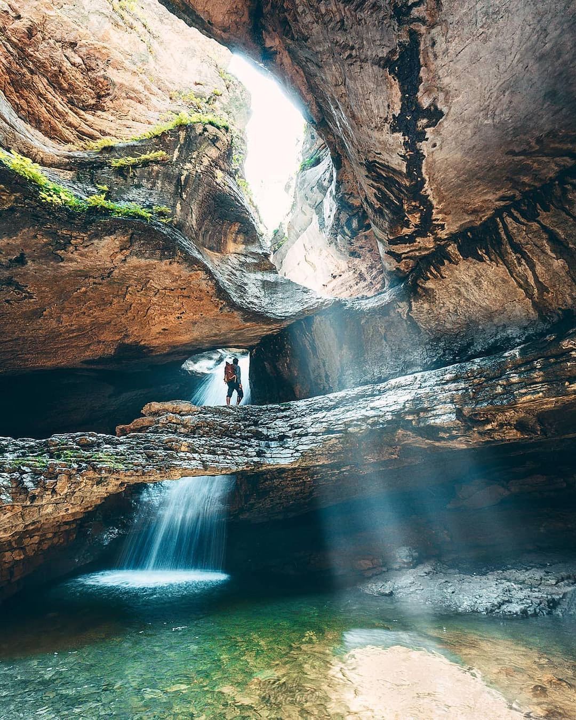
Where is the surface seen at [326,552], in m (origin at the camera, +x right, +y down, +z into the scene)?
(0.89, 4.45, 7.88)

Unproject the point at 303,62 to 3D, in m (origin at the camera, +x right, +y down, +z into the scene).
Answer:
(0.22, -4.28, 4.92)

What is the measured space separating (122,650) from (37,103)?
9868mm

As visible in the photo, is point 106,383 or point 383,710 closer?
point 383,710

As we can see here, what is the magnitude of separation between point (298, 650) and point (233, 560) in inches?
233

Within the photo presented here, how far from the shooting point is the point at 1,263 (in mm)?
5785

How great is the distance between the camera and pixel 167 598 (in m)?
6.50

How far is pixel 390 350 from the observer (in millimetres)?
7613

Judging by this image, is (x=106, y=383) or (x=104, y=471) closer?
(x=104, y=471)

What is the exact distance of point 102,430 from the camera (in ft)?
32.6

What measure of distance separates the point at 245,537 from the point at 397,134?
9.56m

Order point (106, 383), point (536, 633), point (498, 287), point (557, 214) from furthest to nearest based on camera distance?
point (106, 383), point (498, 287), point (557, 214), point (536, 633)

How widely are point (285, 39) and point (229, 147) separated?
416 cm

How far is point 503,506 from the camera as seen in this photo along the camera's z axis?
712 cm

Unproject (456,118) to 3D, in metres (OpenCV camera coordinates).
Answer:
(2.04, -2.93, 4.13)

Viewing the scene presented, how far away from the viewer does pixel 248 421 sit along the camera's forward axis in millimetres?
6695

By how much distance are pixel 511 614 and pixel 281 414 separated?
4.65 m

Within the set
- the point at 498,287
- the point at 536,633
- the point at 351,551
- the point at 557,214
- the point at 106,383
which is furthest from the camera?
the point at 106,383

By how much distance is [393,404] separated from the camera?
6.01 metres

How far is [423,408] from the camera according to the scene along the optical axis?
5.79 meters

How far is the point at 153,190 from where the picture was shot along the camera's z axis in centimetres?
687

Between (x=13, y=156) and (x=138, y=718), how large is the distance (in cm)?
674

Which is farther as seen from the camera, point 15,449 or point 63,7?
point 63,7
